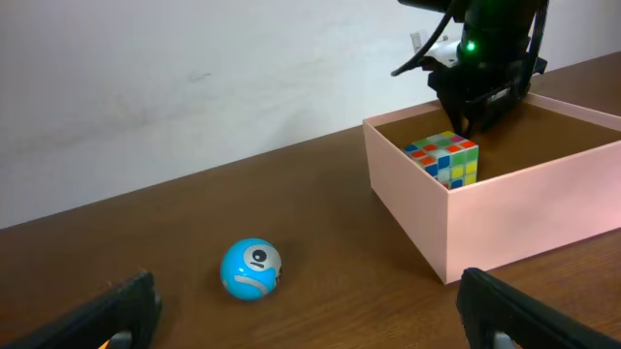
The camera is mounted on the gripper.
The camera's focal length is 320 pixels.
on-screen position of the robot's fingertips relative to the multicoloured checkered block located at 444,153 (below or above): below
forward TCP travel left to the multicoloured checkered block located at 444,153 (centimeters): 27.1
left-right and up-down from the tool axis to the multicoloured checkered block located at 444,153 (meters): right 0.156 / down 0.067
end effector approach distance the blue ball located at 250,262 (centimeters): 15.0
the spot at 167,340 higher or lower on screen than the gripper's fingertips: lower
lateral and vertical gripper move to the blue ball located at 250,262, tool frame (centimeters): left 5.4 / down 12.4
